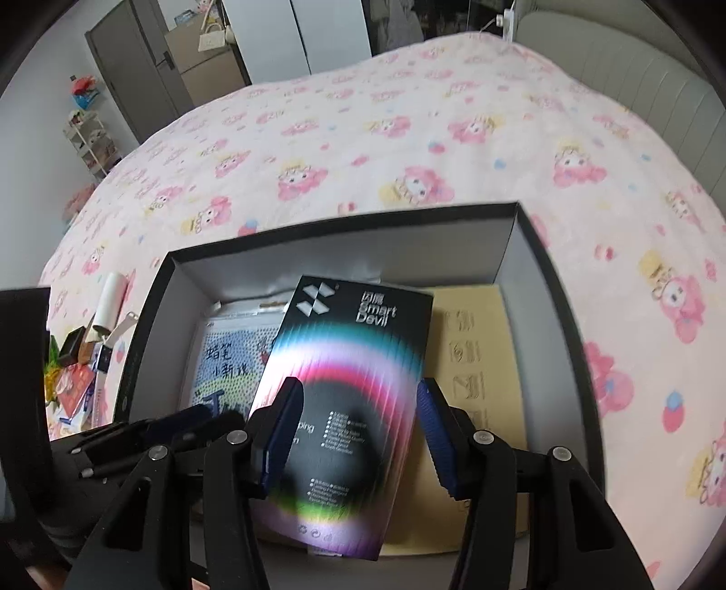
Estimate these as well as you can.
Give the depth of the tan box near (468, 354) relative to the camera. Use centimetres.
Roughly 20.1 cm.
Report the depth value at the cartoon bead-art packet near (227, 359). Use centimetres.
Roughly 21.7 cm.
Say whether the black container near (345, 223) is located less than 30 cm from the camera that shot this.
Yep.
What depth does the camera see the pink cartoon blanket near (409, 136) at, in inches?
Roughly 15.4 in.
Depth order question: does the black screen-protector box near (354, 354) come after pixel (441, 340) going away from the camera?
Nope.
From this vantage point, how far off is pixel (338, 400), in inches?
Roughly 6.5 in.
